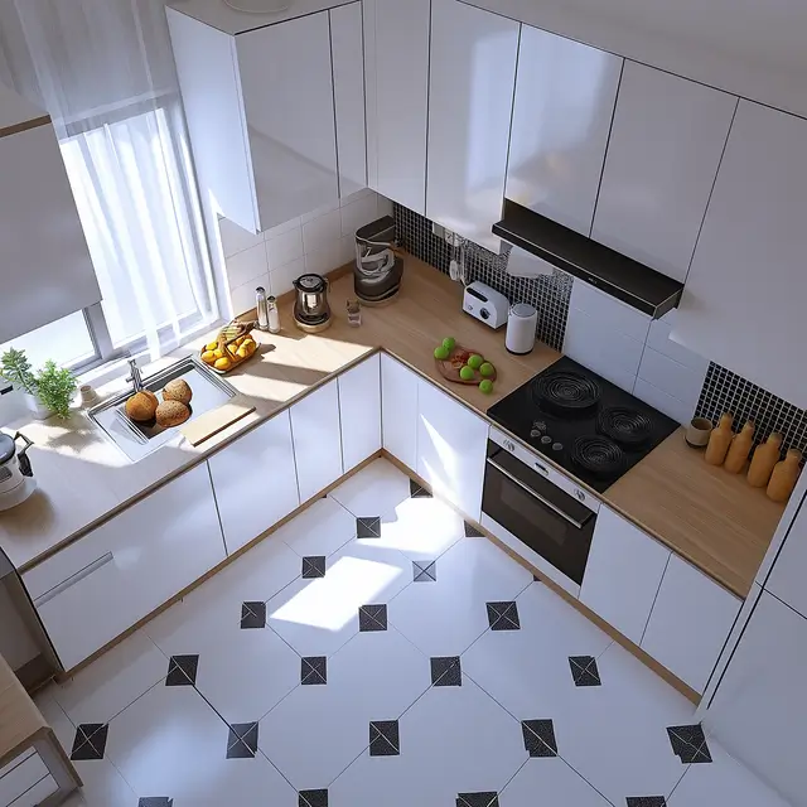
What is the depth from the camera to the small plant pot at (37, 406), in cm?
355.5
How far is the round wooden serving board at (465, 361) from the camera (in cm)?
382.6
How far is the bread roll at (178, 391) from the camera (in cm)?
371.3
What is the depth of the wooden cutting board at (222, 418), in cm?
360.2
